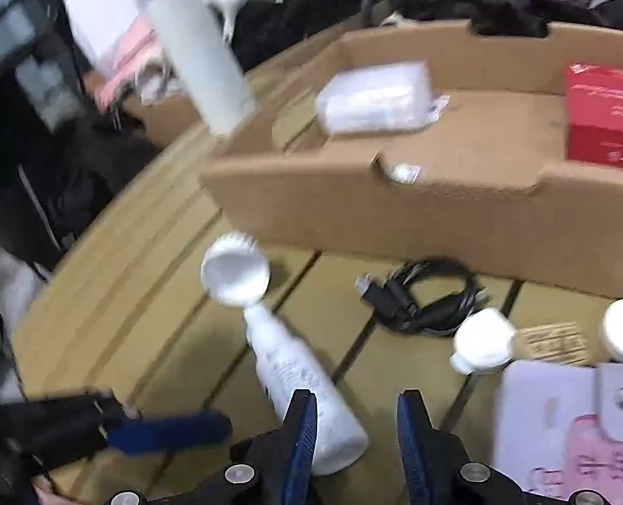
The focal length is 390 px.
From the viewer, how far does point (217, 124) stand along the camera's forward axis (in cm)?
41.9

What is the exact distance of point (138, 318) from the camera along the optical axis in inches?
10.74

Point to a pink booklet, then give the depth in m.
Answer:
(620, 440), 0.089 m

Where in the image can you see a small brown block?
(551, 343)

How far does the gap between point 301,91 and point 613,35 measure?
0.847 ft

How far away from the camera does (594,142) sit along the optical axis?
0.18m

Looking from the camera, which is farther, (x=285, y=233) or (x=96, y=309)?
(x=96, y=309)

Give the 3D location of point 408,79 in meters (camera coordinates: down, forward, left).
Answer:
(-0.136, 0.272, -0.071)

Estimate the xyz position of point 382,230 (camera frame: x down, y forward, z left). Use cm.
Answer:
(-1.1, 19.5, -3.6)

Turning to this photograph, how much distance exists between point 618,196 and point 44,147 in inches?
40.96

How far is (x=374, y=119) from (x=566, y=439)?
0.25 m

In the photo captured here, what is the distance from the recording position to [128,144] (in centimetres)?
74.8

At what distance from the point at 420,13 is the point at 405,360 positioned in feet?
1.66

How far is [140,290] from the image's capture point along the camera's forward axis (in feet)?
0.97

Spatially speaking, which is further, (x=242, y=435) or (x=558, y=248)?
(x=242, y=435)

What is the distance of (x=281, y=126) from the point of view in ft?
1.29

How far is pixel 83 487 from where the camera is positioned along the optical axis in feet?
0.62

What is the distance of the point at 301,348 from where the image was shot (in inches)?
6.78

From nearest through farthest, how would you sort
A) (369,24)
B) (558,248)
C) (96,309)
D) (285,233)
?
(558,248) < (285,233) < (96,309) < (369,24)
